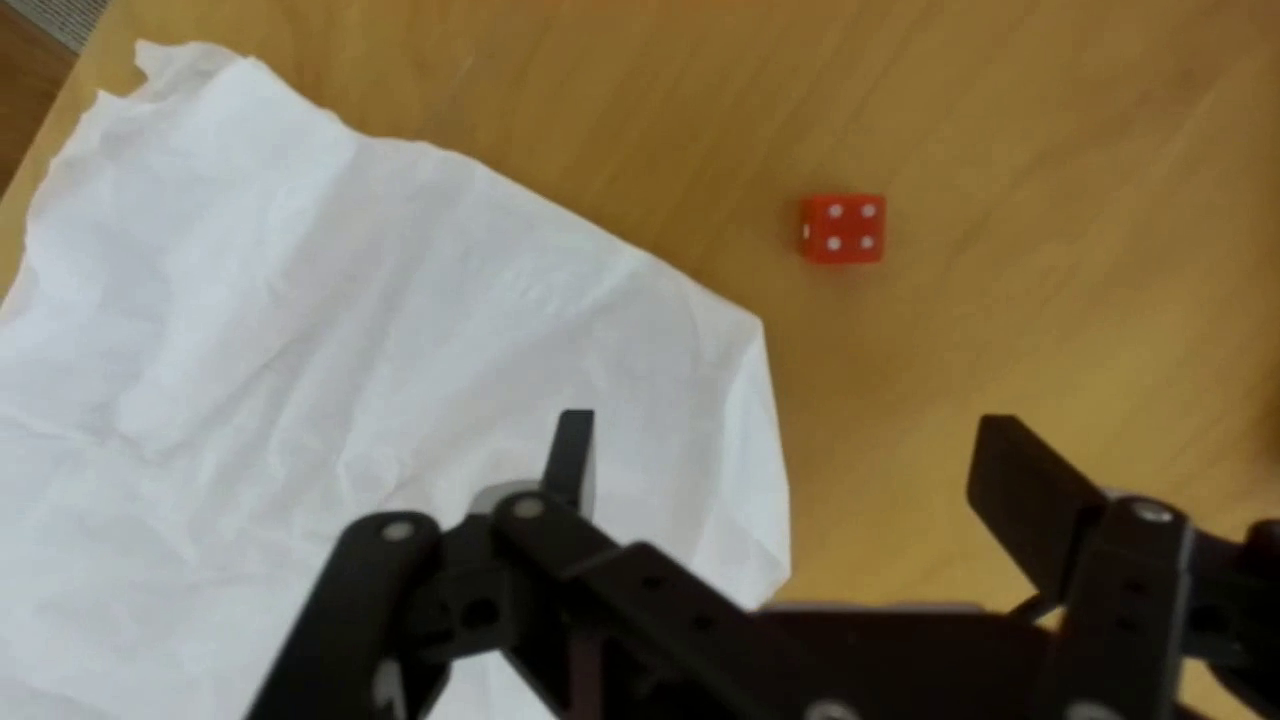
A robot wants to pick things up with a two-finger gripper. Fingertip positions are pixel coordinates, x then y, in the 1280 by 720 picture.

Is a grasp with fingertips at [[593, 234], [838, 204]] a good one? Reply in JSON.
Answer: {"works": false, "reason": "finger_hits_object"}

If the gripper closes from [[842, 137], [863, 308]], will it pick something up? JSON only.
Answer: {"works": true}

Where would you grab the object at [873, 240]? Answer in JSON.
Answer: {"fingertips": [[757, 232], [918, 227]]}

